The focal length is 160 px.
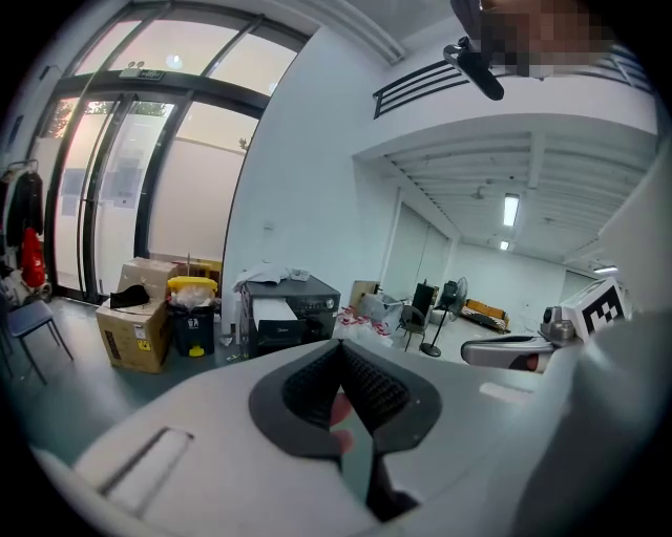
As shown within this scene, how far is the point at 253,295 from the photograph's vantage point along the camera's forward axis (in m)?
0.724

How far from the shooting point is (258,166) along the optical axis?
124.3cm

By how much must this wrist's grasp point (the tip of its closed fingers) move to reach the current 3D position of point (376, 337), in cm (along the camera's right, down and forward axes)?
(38.3, 66.1, 139.6)

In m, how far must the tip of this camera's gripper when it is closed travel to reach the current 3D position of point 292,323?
0.587

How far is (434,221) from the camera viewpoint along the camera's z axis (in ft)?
12.022

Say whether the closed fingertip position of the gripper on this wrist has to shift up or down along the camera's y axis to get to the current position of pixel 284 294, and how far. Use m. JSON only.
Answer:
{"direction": "down", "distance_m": 0.094}

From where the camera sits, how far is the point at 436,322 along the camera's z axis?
358.9cm

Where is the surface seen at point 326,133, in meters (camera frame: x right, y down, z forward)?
(-0.134, -1.529, 1.504)

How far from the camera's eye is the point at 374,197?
7.107 feet

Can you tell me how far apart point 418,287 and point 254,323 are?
3.262 metres

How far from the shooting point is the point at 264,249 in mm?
1470

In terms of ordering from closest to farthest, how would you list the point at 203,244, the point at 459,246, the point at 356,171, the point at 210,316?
the point at 210,316
the point at 203,244
the point at 356,171
the point at 459,246

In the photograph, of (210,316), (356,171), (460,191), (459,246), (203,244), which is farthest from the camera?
(459,246)

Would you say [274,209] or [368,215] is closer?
[274,209]

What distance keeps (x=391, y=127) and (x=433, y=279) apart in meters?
4.429

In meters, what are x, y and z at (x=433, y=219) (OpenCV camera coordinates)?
(2.384, -1.182, 3.546)

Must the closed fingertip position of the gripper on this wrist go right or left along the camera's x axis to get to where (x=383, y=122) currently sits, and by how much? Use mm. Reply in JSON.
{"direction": "right", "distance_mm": 520}

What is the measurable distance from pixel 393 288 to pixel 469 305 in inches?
142.95

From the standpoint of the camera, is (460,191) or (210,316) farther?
(460,191)

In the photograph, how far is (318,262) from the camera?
1.866 metres

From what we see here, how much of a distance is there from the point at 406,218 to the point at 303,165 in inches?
91.89

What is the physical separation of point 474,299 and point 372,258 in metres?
4.685

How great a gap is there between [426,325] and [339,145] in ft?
11.512

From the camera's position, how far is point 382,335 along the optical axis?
1496mm

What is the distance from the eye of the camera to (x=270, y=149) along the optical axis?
4.116 feet

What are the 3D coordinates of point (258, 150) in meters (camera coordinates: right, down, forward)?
(-0.736, -1.089, 1.198)

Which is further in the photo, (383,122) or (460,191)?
(460,191)
